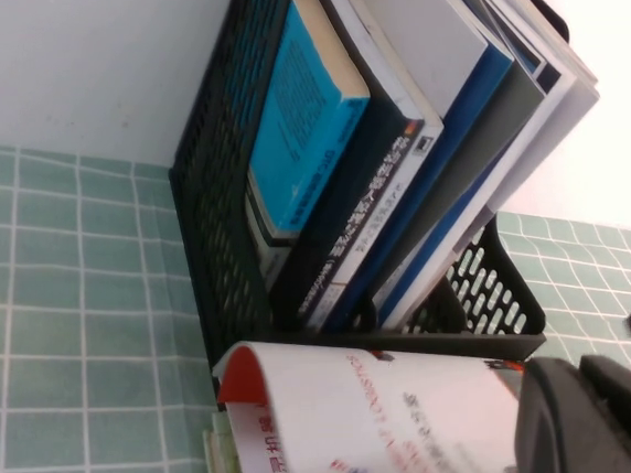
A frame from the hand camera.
The point at (x=538, y=366) from the point at (x=223, y=237), distance? Measure in centimetres. Answer in JSON.
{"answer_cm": 43.1}
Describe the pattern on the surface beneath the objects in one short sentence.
It has a grid of pale lines on a grey-green background.
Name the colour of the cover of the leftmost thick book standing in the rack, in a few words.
Bright blue
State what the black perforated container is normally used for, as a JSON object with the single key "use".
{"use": "holding and organising books or documents"}
